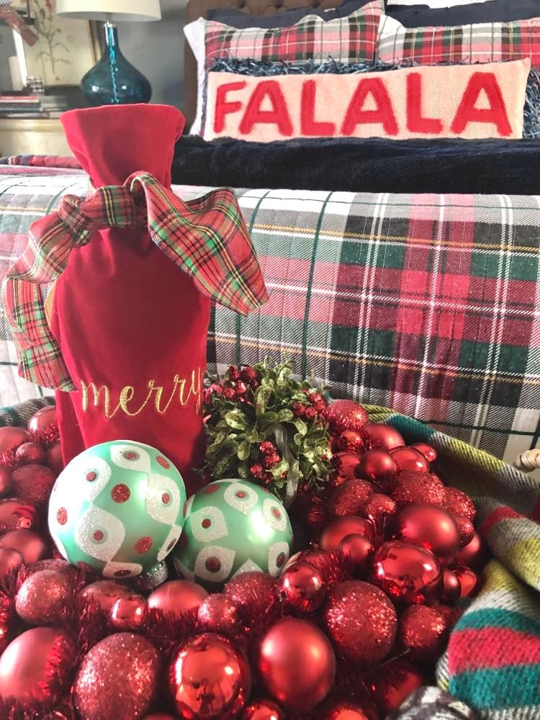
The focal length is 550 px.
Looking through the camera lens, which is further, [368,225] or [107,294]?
[368,225]

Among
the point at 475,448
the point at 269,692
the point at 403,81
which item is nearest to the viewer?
the point at 269,692

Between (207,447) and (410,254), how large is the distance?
403 millimetres

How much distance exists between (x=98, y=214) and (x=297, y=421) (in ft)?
0.93

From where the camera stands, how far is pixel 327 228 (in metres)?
0.81

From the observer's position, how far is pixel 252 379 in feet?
2.05

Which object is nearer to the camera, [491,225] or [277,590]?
[277,590]

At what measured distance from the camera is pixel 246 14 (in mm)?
2170

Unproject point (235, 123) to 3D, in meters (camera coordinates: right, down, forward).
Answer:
(-0.10, -0.69, 1.61)

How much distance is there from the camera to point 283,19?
1974 millimetres

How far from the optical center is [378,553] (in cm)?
46

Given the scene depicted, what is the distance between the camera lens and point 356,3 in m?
1.96

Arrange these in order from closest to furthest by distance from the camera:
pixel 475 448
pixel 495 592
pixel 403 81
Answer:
pixel 495 592, pixel 475 448, pixel 403 81

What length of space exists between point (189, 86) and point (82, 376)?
7.03 feet

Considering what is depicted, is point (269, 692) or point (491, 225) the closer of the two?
point (269, 692)

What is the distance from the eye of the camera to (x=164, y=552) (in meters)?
0.46

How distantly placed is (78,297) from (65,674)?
0.28 metres

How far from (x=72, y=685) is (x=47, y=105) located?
9.05 feet

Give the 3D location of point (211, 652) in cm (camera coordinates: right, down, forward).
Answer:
(-4, 19, 36)

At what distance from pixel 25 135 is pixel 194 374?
261 centimetres

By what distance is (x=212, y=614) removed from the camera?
0.40 metres

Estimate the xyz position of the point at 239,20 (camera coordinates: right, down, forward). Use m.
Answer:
(-0.11, -1.23, 2.01)

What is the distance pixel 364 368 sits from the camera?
79 centimetres
